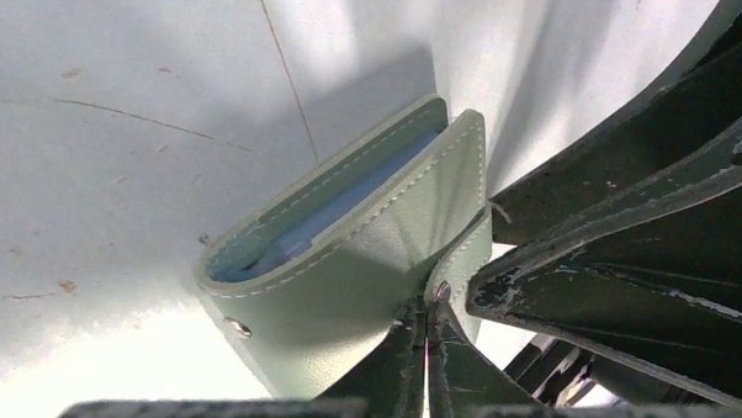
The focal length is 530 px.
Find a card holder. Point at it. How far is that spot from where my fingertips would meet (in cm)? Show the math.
Where the fingertips would meet: at (428, 310), depth ≈ 14.9 cm
Card holder: at (374, 229), depth ≈ 12.3 cm
Ahead = object depth - fingertip depth = 12.3 - 14.9 = -2.6 cm
Right of the fingertips ≈ -1.2 cm
Down from the fingertips ≈ -2.2 cm
Distance = √(ahead² + right² + down²) = √((-2.6)² + (-1.2)² + (-2.2)²) = 3.6 cm
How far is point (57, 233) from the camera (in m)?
0.087
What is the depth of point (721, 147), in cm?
11.3
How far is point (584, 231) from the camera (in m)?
0.128
